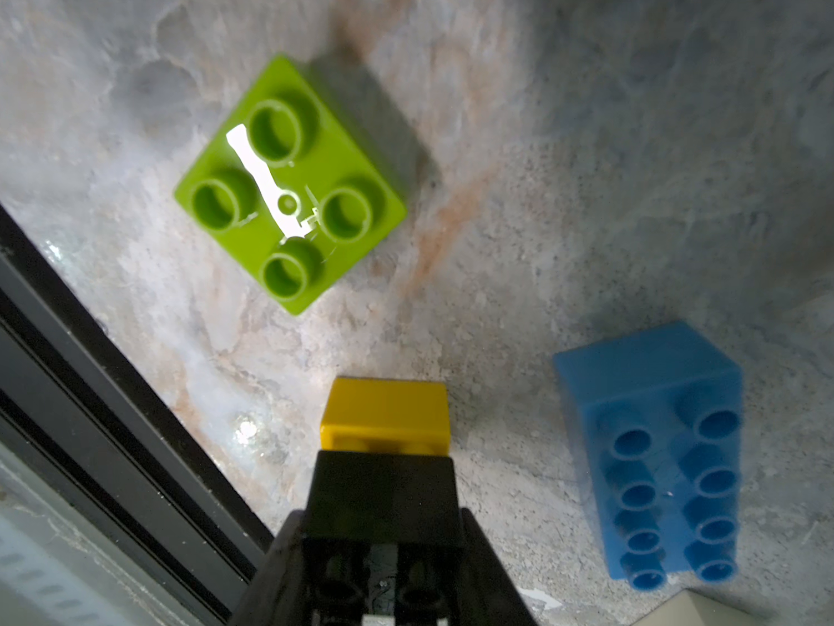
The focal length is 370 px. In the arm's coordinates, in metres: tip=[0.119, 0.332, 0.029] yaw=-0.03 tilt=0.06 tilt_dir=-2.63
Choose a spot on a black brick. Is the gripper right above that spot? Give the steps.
Black brick: pixel (382, 505)
Going straight down, the gripper lands at: (376, 528)
Error right in the picture: about 0.001 m
Error up in the picture: about 0.021 m
Picture right, in the arm's axes = (cos(yaw), sin(yaw)) = (cos(-0.03), sin(-0.03)) = (1.000, -0.030)
Picture up, in the arm's axes = (-sin(yaw), cos(yaw)) = (0.030, 1.000)
Move = error right * picture right + error up * picture up = 0.001 * (1.000, -0.030) + 0.021 * (0.030, 1.000) = (0.002, 0.021) m
New position = tip + move = (0.119, 0.332) + (0.002, 0.021) = (0.121, 0.353) m
Length of the move = sqrt(0.002^2 + 0.021^2) = 0.021 m
Lined up (within 0.02 m)? 0.021 >= 0.02, so no
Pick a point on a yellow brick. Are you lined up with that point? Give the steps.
Yellow brick: pixel (384, 416)
Going straight down, the gripper lands at: (376, 528)
Error right in the picture: about 0.001 m
Error up in the picture: about 0.025 m
Picture right, in the arm's axes = (cos(yaw), sin(yaw)) = (cos(-0.03), sin(-0.03)) = (1.000, -0.030)
Picture up, in the arm's axes = (-sin(yaw), cos(yaw)) = (0.030, 1.000)
Move = error right * picture right + error up * picture up = 0.001 * (1.000, -0.030) + 0.025 * (0.030, 1.000) = (0.002, 0.025) m
New position = tip + move = (0.119, 0.332) + (0.002, 0.025) = (0.121, 0.357) m
Length of the move = sqrt(0.002^2 + 0.025^2) = 0.025 m
Lined up (within 0.02 m)? 0.025 >= 0.02, so no
